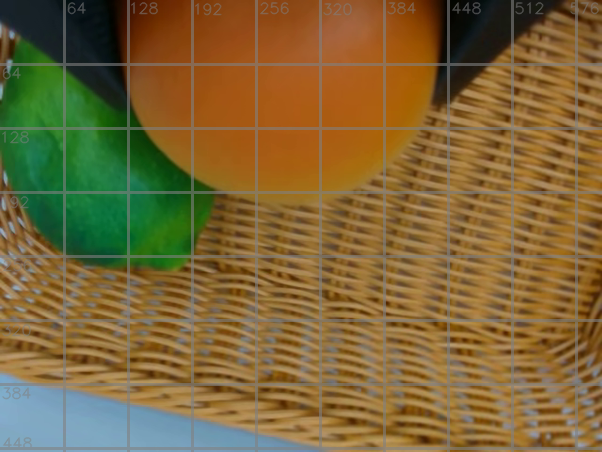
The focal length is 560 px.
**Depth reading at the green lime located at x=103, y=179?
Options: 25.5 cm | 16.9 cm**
16.9 cm

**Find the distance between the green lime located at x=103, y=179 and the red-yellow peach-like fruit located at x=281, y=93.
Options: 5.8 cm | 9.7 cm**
9.7 cm

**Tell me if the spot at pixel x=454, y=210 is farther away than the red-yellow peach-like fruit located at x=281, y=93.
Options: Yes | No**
Yes

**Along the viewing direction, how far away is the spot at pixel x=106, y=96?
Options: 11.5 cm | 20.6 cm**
11.5 cm

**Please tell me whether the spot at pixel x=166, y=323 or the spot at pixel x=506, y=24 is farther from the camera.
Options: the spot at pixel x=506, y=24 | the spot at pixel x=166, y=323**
the spot at pixel x=166, y=323

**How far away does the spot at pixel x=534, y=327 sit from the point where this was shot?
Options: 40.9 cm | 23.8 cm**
23.8 cm

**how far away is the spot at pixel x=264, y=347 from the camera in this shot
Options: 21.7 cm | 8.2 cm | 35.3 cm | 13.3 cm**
21.7 cm

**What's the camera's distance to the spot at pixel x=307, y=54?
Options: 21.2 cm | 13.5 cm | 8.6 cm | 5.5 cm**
8.6 cm

